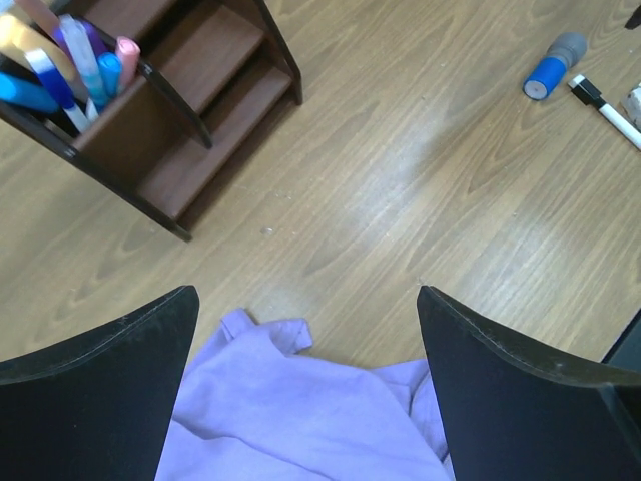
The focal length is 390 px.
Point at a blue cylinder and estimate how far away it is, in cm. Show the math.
Position in the image: (548, 74)
Opposite edges: (535, 70), (555, 86)
Apparent span = sqrt((555 - 535)**2 + (86 - 70)**2) = 26 px
Actual span ~ 2.5 cm
Distance from the camera = focal length * actual span / apparent span = 390 * 2.5 / 26 = 37.5 cm
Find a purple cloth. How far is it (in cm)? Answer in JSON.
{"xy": [263, 411], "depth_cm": 32.4}
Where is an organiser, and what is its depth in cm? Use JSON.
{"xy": [216, 82], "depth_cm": 31.4}
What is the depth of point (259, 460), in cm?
31.7
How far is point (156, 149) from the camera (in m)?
0.33
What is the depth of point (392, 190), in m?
0.38
